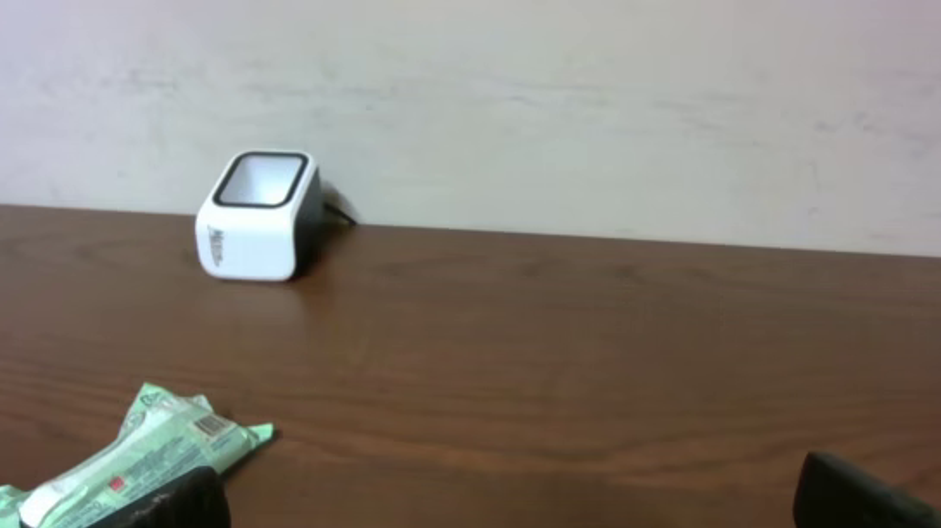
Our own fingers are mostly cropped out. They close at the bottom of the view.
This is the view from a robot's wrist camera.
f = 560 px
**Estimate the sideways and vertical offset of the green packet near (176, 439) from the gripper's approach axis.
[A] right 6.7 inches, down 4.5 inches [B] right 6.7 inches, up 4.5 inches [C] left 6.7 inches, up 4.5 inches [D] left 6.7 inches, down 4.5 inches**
D

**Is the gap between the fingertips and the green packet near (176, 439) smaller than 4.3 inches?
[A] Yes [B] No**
B

